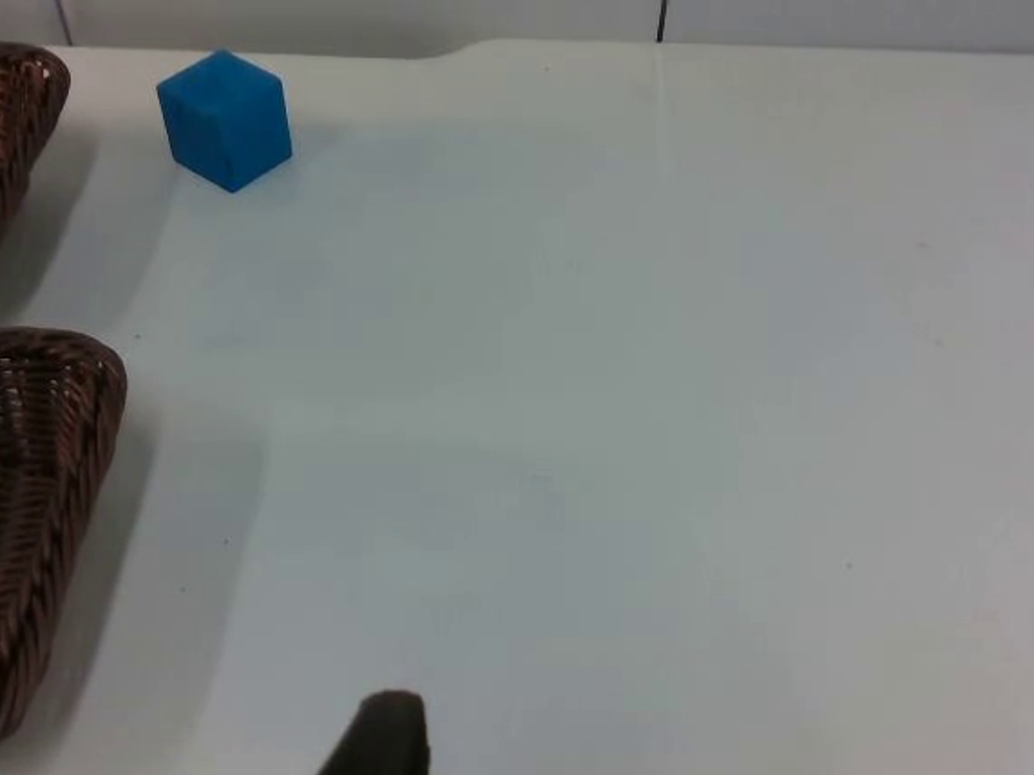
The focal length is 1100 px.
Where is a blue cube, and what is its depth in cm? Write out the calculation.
Pixel: (221, 107)
Opposite edges: (172, 150), (283, 89)
Apparent size = √((283 − 172)² + (150 − 89)²) = 127 px
Actual size ≈ 7.3 cm
Distance from the camera = focal length × actual size / apparent size = 1100 × 7.3 / 127 = 63.2 cm
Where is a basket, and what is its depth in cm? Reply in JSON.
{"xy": [9, 411], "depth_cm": 47.0}
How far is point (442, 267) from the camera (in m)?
0.587
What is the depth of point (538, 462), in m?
0.500
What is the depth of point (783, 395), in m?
0.527
